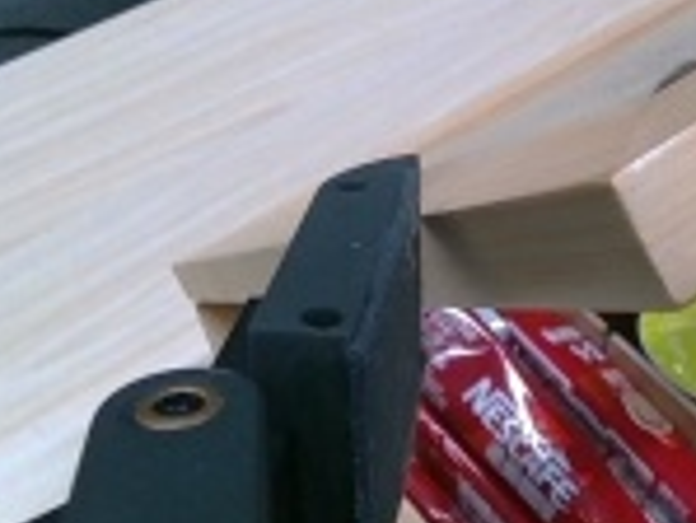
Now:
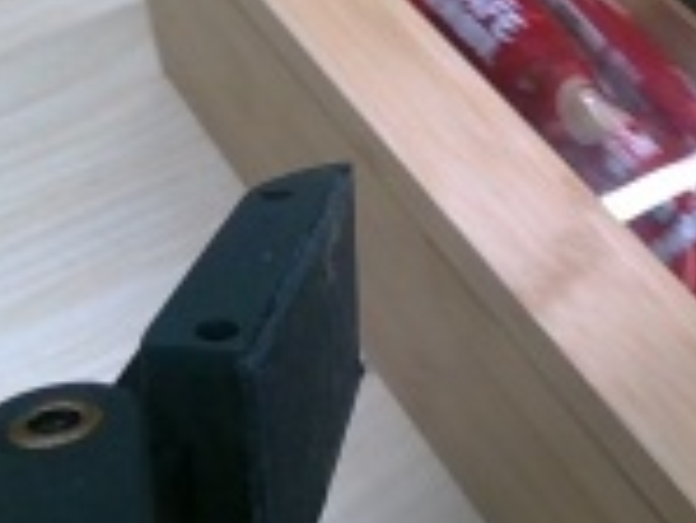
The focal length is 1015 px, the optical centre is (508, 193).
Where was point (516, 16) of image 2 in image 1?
[568, 482]
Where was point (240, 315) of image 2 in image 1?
on the gripper
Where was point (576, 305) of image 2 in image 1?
out of view
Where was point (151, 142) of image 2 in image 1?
out of view
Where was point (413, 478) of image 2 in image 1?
out of view
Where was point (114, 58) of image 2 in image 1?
hidden
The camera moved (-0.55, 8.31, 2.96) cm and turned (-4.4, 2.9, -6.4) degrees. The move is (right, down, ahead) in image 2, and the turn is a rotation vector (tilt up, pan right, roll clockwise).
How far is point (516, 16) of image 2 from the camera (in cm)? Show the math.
Match in image 1: (568, 482)
Lens distortion: small
Corrected for the turn = (568, 482) rotated by (4.4, -2.9, 6.4) degrees = (488, 401)
Disparity in y = 401 - 16 = 385 px
Pixels from centre = 401 - 193 = 208 px
Depth = (focal length * move down - pixels from centre * move ahead) / disparity = (1015 * 8.31 - 208 * 2.96) / 385 = (8434.65 - 615.68) / 385 = 7818.97 / 385 = 20.3 cm
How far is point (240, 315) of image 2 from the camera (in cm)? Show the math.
Match in image 1: it moves with the camera, so can't triangulate
Depth ≈ 7.5 cm
